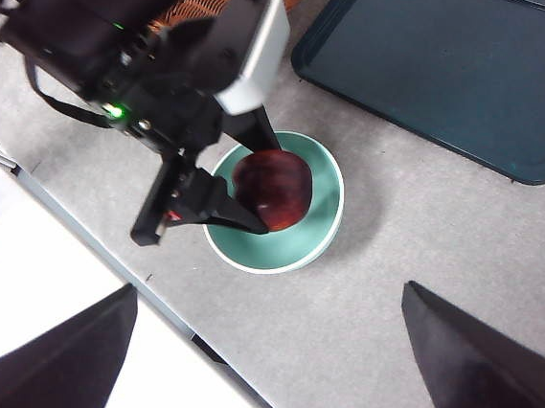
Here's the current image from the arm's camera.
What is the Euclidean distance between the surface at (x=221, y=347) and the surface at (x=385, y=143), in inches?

approximately 9.0 in

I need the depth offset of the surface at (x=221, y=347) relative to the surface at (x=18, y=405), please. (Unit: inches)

approximately 11.7 in

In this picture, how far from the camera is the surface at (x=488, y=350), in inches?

approximately 3.3 in

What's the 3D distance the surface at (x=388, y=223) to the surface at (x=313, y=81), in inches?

approximately 6.4 in

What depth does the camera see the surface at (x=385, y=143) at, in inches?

approximately 15.1 in

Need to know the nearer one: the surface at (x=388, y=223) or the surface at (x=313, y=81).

the surface at (x=388, y=223)

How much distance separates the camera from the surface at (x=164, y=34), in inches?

approximately 8.9 in

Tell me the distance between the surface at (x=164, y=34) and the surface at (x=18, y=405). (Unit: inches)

approximately 7.7 in

